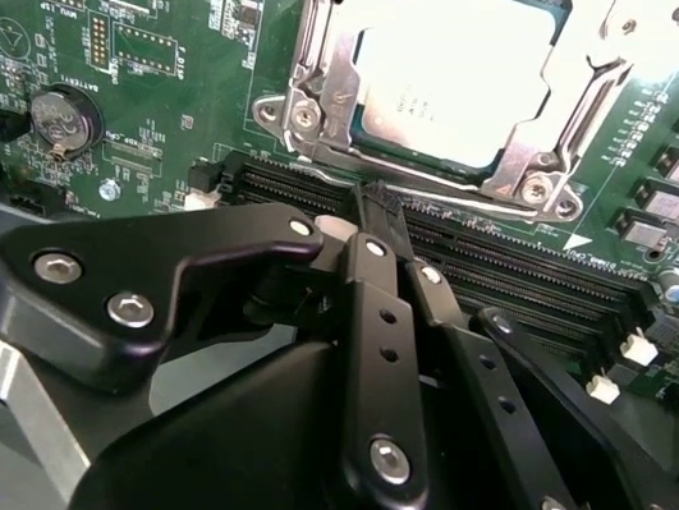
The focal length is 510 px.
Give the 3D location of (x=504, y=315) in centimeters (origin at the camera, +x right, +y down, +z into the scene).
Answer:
(4.1, 1.5, 12.6)

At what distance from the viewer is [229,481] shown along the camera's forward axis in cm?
6.1

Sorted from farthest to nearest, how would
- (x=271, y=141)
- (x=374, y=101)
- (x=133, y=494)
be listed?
(x=271, y=141), (x=374, y=101), (x=133, y=494)

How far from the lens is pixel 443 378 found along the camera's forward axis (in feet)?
0.32

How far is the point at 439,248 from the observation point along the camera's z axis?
165 millimetres

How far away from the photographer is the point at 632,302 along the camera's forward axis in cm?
16.0

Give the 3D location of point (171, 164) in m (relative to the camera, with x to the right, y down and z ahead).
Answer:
(-0.056, -0.031, 0.168)

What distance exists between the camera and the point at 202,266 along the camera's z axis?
0.291 ft

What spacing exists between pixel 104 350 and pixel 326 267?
0.06 meters

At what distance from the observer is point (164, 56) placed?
0.15 meters

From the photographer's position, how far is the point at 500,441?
7.6 cm

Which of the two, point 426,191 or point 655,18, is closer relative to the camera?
point 655,18

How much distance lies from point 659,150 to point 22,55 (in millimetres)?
192

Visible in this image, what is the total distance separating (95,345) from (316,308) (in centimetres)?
5.6

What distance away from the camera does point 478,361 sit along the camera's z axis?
95 millimetres

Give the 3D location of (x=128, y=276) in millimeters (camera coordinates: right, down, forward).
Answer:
(-32, 3, 76)

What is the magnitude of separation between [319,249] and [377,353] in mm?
35

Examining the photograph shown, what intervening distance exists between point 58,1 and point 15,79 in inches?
1.32

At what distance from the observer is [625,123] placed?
134 mm

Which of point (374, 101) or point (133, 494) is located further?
point (374, 101)

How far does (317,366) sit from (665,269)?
12.7cm

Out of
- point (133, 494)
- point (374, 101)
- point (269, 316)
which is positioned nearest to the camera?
point (133, 494)

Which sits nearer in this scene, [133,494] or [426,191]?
[133,494]
